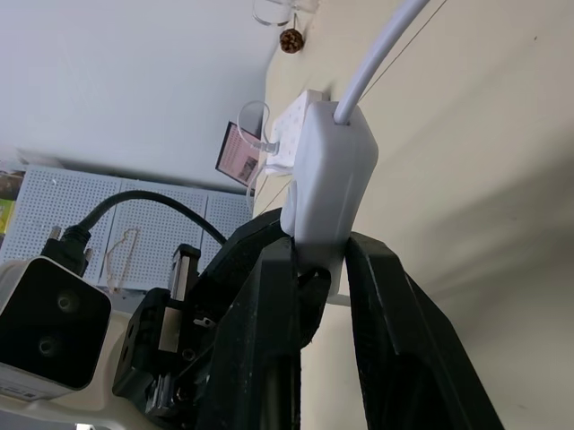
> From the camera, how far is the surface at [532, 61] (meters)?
Maybe 0.155 m.
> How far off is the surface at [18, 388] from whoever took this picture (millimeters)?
I'd estimate 122 mm.
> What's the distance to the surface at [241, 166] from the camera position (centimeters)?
Roughly 83.1 cm from the viewpoint.
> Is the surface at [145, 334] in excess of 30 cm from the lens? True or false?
false
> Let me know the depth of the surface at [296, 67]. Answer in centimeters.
56.6 cm from the camera.
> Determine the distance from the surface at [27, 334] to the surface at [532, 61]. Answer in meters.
Roughly 0.229 m.
